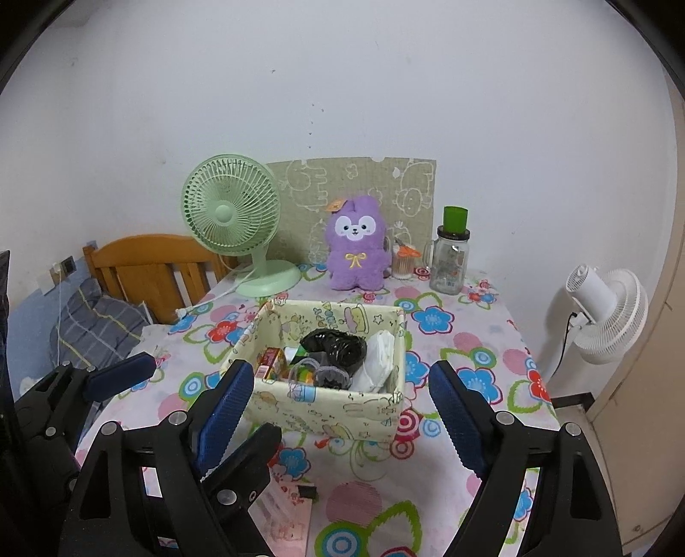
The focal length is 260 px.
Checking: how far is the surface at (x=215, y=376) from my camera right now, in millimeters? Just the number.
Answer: 374
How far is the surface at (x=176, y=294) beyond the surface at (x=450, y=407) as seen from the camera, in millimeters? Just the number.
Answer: 765
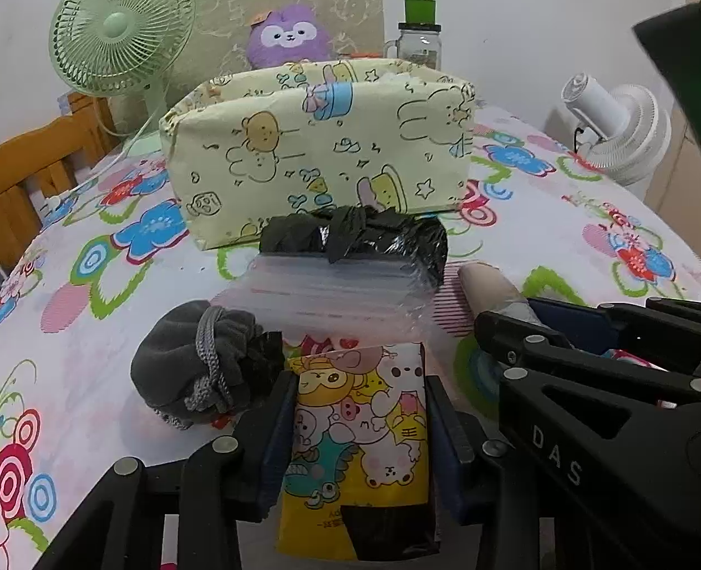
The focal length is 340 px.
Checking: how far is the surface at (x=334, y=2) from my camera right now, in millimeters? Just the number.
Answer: 472
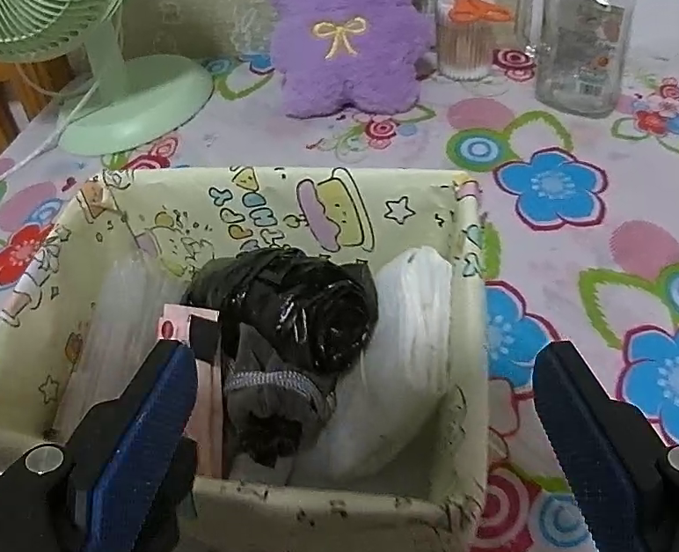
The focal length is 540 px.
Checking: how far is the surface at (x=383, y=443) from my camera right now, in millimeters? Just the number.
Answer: 202
